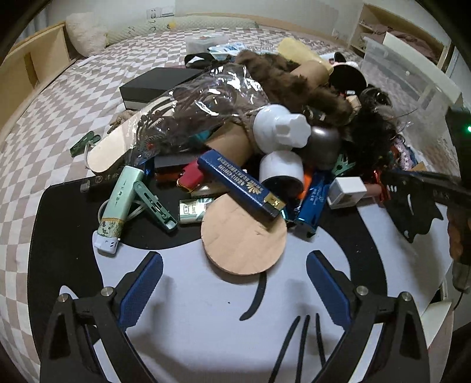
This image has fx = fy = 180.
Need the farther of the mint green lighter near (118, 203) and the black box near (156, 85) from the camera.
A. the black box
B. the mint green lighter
A
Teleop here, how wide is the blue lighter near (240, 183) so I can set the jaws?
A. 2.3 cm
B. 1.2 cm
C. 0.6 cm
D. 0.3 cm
A
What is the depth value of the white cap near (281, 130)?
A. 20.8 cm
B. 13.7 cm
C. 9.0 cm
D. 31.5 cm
B
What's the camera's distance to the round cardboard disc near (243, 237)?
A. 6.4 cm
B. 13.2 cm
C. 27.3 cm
B
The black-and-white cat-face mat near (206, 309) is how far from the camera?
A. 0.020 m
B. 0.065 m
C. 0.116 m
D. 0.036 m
C
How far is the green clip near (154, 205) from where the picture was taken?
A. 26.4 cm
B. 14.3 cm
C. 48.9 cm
B
